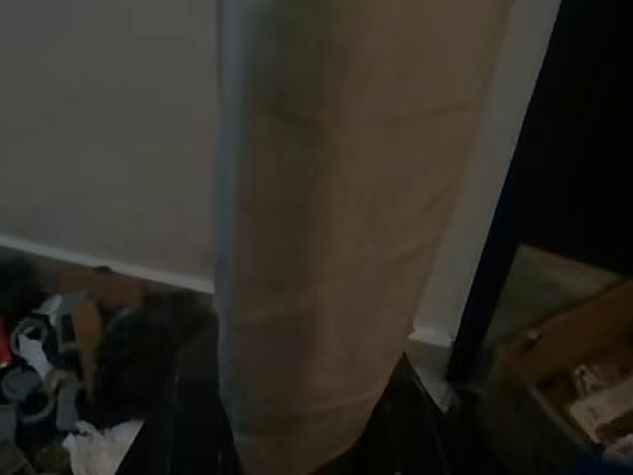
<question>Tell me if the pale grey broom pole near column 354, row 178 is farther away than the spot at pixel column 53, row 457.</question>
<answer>no</answer>
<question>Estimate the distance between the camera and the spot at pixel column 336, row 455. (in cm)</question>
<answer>7.4</answer>
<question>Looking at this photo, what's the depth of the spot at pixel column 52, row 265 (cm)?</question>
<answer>62.2</answer>
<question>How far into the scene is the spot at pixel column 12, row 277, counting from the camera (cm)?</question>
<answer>61.3</answer>
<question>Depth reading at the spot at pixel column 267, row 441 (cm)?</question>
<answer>6.9</answer>
